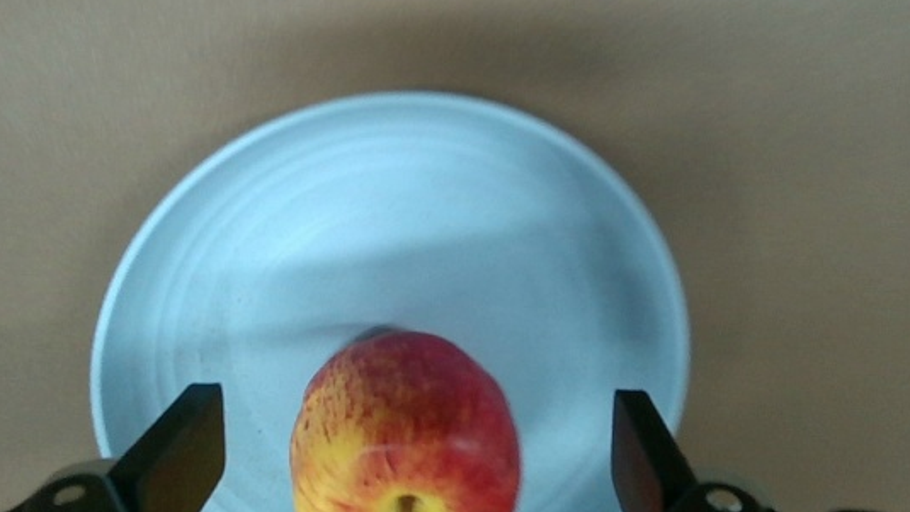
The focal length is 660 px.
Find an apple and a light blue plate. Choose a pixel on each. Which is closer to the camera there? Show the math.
Apple: pixel (405, 448), depth: about 18.4 cm
Light blue plate: pixel (446, 215), depth: about 23.3 cm
Comparison: 18.4 < 23.3
Closer: apple
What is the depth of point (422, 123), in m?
0.217
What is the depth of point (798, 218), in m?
0.261
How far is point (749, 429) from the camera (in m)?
0.276
